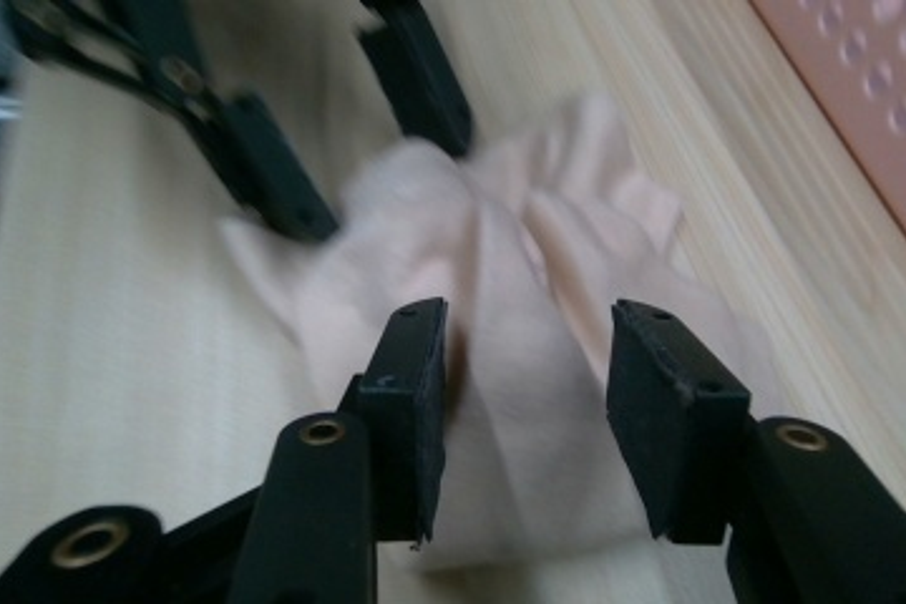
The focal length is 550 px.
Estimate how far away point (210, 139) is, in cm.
12.0
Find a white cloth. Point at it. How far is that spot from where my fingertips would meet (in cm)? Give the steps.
Where the fingertips would meet: at (518, 333), depth ≈ 11.2 cm
White cloth: at (559, 240), depth ≈ 11.4 cm
Forward = object depth − fingertip depth = 11.4 − 11.2 = 0.2 cm
Right of the fingertips ≈ 0.9 cm
Down from the fingertips ≈ -1.9 cm
Straight-line distance = √(forward² + right² + down²) = √(0.2² + 0.9² + (-1.9)²) = 2.1 cm
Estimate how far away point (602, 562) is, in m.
0.122
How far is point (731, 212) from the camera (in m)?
0.172
